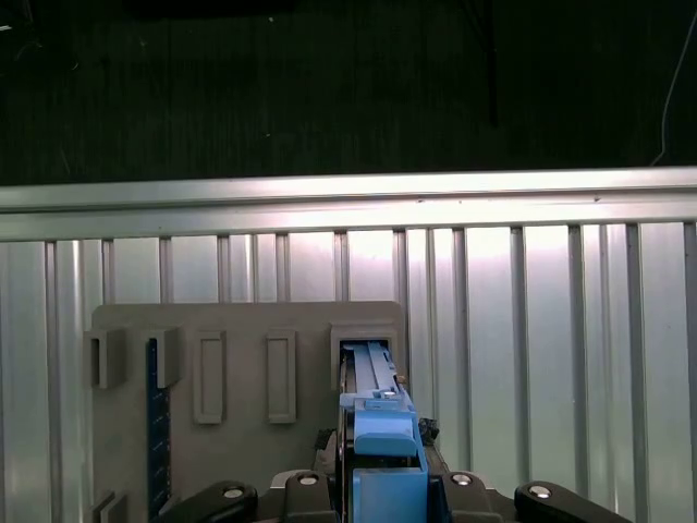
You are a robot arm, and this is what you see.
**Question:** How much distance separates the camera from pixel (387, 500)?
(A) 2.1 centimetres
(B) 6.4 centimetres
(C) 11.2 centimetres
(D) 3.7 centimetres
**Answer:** C

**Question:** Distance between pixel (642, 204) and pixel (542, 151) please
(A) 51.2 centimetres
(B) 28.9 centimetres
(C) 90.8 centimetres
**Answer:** C

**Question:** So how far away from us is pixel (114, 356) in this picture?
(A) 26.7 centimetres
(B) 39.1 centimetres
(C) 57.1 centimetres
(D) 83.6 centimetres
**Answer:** A

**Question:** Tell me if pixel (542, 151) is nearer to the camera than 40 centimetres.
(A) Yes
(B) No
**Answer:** B

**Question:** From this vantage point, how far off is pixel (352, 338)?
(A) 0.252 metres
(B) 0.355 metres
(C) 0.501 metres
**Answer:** A

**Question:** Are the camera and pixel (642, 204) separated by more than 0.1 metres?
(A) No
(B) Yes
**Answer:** B

